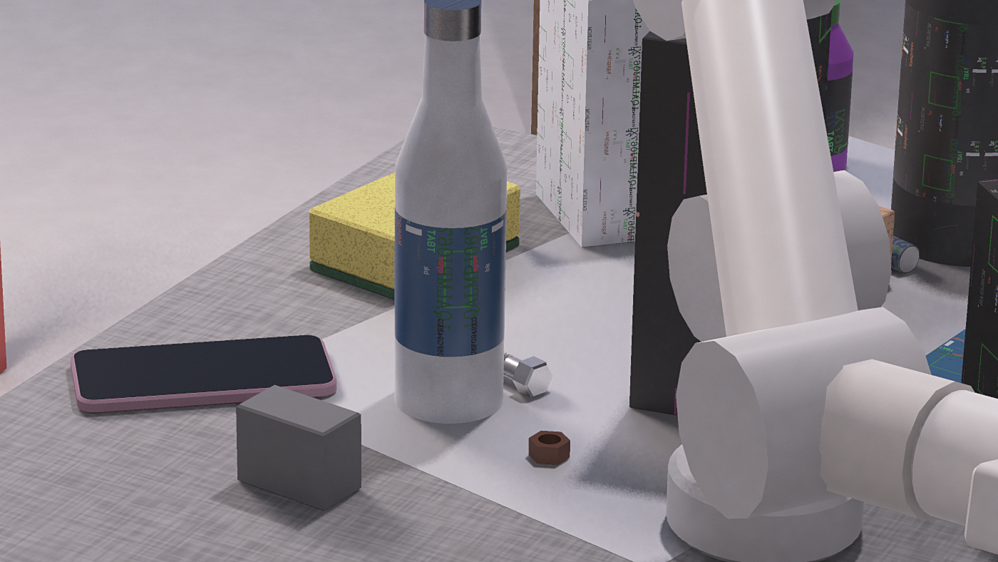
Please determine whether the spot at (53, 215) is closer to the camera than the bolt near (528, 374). No.
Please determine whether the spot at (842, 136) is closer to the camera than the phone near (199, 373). No.
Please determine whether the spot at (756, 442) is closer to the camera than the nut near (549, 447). Yes.
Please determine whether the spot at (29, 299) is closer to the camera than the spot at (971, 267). No.
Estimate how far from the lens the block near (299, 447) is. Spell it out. One hundred sixty-one centimetres.
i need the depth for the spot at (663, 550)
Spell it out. One hundred fifty-eight centimetres.
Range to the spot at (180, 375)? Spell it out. One hundred seventy-four centimetres.
